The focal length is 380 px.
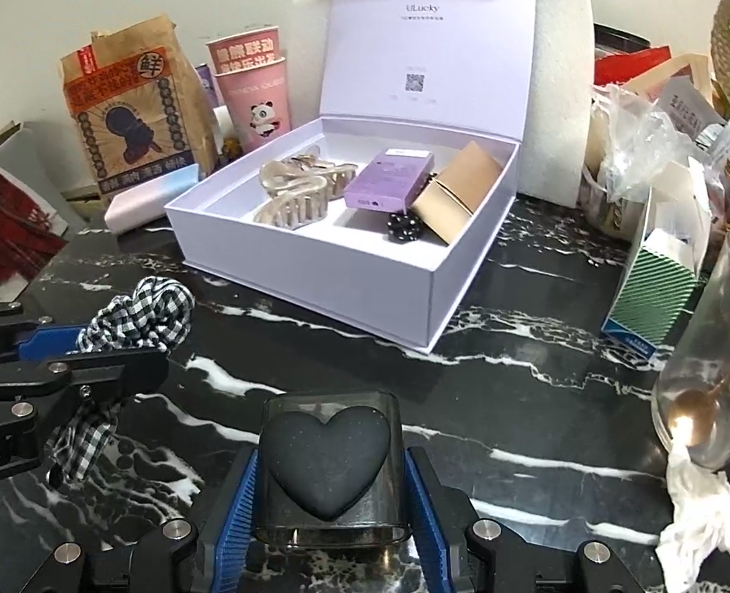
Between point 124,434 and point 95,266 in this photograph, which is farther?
point 95,266

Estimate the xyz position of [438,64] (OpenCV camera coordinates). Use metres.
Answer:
(0.077, -0.234, 0.327)

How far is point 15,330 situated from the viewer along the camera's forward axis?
11.1 cm

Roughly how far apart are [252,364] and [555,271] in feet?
0.747

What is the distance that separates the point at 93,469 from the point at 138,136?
39.1 cm

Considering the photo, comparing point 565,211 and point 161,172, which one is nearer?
point 565,211

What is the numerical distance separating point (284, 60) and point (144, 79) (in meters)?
0.166

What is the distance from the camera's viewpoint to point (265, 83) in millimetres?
384

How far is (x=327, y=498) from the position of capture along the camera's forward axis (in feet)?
0.275

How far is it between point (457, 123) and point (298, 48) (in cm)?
22.3

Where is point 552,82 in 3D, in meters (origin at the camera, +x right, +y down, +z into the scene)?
(0.172, -0.201, 0.281)

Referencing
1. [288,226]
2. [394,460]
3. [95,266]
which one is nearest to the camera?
[394,460]

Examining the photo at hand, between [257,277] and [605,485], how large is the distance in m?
0.251

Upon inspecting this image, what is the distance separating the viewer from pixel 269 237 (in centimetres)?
22.8

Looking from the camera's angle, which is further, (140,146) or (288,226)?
(140,146)

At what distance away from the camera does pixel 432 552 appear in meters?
0.071

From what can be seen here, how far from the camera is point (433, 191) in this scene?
0.264 m

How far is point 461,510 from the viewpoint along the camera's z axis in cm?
8.0

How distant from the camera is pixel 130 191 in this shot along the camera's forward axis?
1.291ft

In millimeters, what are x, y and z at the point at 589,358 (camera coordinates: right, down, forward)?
(141, 33, 207)

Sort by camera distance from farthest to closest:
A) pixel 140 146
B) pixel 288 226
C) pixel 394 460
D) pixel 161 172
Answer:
pixel 161 172 > pixel 140 146 > pixel 288 226 > pixel 394 460

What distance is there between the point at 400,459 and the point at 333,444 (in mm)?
21

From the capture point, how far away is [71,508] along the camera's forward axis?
0.478 feet
